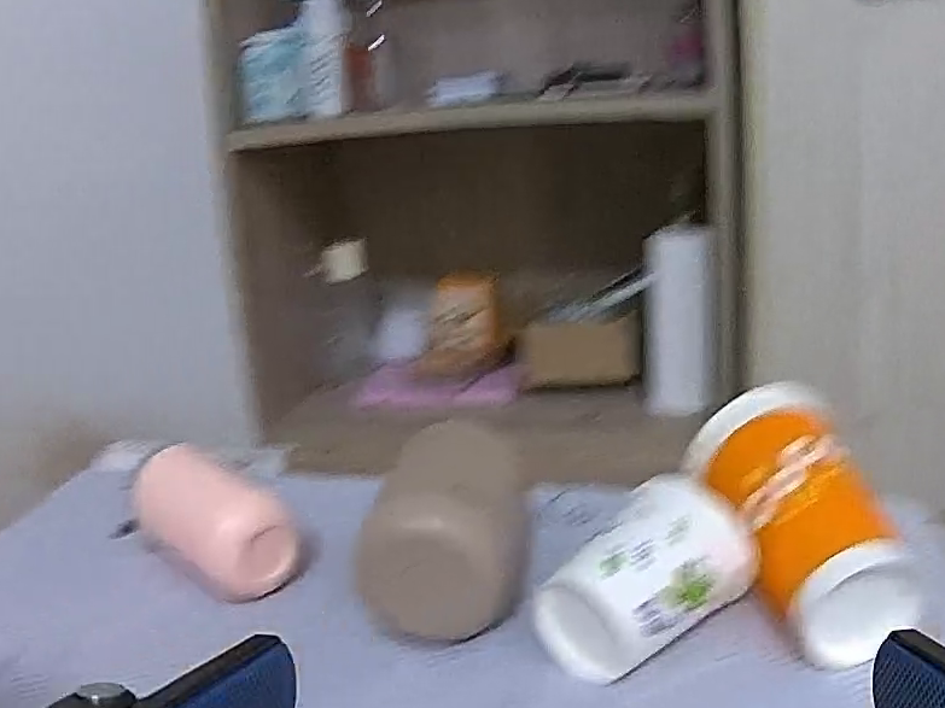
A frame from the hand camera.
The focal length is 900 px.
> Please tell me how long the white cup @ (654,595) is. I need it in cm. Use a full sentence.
The true length of the white cup @ (654,595), not its pixel size, is 10.1cm.
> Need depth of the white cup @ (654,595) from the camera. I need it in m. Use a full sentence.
In this image, the depth of the white cup @ (654,595) is roughly 0.369m.
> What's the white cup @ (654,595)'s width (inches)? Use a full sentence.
The white cup @ (654,595) has a width of 2.3in.
